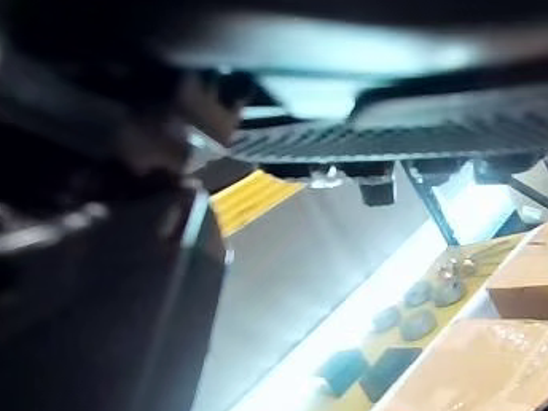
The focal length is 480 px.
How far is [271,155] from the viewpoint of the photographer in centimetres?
8.5

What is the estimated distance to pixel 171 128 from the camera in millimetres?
61

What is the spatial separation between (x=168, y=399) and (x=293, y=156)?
0.144 feet

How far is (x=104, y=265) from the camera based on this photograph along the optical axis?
56mm

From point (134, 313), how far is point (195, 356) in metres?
0.014

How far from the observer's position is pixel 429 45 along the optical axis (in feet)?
0.171

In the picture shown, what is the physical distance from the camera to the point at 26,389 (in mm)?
53

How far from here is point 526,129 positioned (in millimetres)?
66

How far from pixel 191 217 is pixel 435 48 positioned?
36mm

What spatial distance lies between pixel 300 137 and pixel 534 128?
0.035m

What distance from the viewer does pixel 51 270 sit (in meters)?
0.053

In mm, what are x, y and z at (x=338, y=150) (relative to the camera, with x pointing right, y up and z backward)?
(11, 9, -81)

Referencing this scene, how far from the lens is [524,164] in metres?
0.092

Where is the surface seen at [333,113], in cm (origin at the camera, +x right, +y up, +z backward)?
(0.9, 1.3, -6.9)

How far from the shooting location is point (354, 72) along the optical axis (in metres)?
0.058

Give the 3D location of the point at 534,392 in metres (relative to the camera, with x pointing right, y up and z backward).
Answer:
(0.184, -0.132, -0.304)
